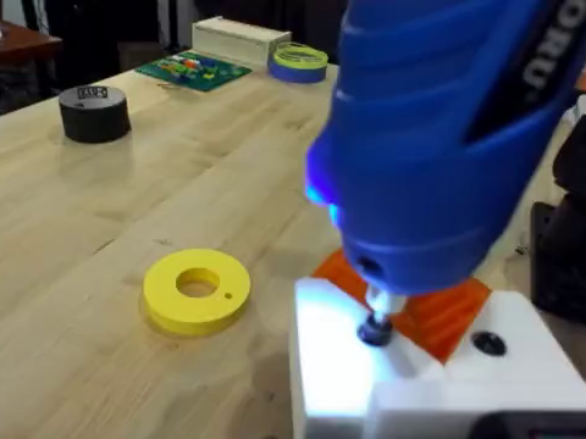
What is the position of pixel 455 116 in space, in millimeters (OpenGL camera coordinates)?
(36, 23, -100)

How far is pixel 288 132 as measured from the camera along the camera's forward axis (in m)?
0.67

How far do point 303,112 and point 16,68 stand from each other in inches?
118.19

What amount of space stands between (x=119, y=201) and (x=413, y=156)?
42.6 cm

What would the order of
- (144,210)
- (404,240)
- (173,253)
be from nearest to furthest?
(404,240) → (173,253) → (144,210)

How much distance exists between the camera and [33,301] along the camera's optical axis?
0.35 m

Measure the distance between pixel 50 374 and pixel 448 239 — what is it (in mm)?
292

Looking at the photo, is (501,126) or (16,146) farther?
(16,146)

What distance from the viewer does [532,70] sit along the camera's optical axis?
0.320ft

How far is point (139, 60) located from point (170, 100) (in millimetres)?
1867

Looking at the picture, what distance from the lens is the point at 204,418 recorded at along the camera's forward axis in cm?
28.8

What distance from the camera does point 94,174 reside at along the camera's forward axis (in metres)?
0.51

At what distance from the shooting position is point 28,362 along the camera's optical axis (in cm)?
30.3

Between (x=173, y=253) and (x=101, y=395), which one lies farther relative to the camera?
(x=173, y=253)

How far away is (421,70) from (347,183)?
3.3 cm

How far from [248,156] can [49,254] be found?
28.1 cm

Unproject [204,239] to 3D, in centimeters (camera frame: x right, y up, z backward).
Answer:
(-8.8, -2.0, -44.0)

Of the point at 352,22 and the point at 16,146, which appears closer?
the point at 352,22

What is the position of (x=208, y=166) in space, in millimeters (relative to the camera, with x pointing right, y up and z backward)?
(-108, 67, -559)

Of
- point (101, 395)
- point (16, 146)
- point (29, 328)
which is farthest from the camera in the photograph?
point (16, 146)

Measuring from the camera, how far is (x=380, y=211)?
0.384ft

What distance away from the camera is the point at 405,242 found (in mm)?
120

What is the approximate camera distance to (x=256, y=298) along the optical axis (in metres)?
0.38
